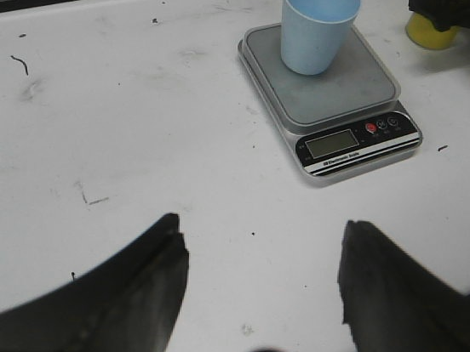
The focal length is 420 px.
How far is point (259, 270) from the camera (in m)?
0.367
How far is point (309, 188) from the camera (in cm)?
42.0
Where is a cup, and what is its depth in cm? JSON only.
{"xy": [320, 5], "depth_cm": 43.8}
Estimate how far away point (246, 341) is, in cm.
33.5
